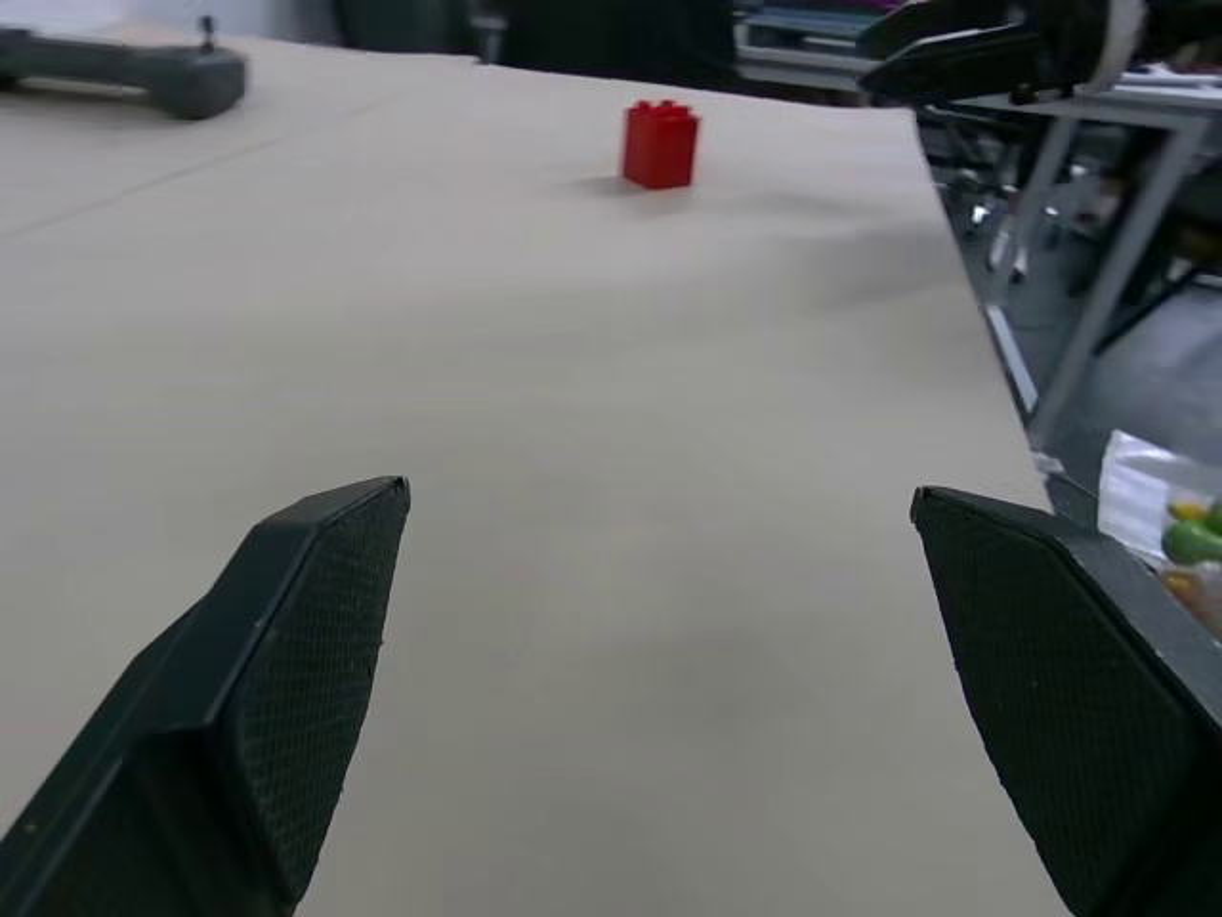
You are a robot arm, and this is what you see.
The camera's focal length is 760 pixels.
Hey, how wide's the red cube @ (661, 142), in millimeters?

around 42 mm

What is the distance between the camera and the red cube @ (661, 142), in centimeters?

around 41.6 cm

